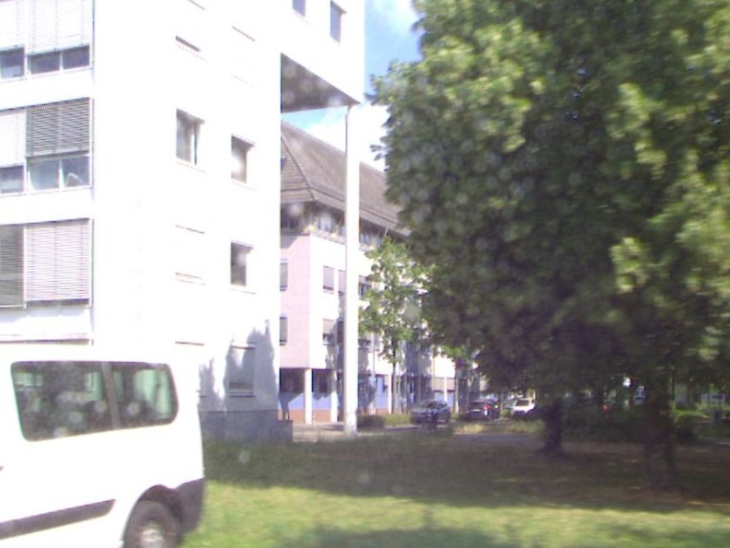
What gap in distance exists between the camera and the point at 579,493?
46.7 ft

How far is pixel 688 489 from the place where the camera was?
15.2 metres

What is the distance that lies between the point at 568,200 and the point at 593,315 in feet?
8.33

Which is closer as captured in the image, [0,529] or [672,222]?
[0,529]

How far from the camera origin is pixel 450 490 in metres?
14.5

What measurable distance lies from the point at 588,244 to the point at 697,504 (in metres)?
4.44

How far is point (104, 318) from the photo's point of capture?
23819 mm

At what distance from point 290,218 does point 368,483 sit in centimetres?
4261

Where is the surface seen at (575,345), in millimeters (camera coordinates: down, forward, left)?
(999, 13012, -3004)

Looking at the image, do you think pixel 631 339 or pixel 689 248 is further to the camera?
pixel 631 339

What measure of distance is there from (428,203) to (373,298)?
1662 inches

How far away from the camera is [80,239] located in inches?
958

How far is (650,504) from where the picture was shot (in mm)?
12678

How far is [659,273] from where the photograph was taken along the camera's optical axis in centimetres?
1050

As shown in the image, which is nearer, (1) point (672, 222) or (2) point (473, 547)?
(2) point (473, 547)

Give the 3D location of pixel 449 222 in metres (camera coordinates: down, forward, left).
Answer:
(-0.65, 12.48, -1.14)

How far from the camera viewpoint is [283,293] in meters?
52.5

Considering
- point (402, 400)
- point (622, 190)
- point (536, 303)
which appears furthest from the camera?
point (402, 400)

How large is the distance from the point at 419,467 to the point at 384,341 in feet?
115

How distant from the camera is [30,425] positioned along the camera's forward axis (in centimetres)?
723

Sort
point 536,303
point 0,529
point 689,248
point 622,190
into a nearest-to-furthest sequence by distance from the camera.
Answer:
point 0,529, point 689,248, point 622,190, point 536,303

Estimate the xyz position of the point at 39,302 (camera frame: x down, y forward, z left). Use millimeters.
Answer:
(756, 24524, 8918)

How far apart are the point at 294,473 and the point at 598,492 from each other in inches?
228
